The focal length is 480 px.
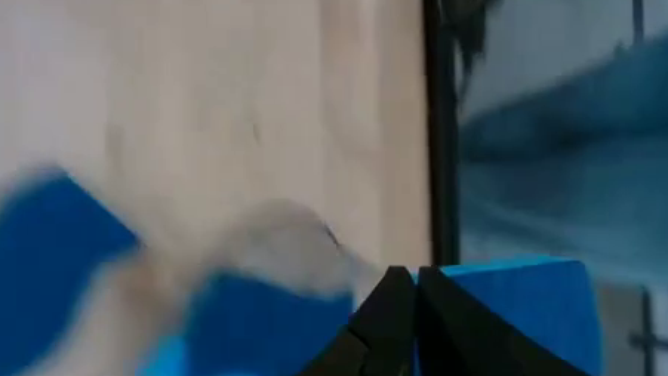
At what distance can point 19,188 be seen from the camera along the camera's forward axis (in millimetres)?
271

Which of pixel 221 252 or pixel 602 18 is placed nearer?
pixel 221 252

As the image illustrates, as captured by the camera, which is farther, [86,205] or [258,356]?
[258,356]

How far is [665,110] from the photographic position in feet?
1.941

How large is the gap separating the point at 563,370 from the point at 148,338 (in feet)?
0.933

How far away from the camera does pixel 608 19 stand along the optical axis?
175.4 centimetres

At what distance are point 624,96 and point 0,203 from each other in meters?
0.696

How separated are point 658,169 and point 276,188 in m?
0.534

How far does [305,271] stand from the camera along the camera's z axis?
0.347m

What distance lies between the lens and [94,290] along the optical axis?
0.929ft

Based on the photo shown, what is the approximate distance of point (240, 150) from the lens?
33.2 cm

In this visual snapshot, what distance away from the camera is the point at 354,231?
0.369 m

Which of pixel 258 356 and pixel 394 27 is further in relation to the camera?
pixel 394 27

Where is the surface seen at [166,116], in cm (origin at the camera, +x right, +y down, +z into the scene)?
(-10.6, -4.6, 31.1)

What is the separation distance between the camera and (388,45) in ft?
1.297

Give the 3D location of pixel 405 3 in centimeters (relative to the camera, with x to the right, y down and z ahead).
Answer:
(6.0, -15.5, 40.5)

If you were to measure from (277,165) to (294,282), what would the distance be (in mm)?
84

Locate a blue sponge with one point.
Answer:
[519,305]
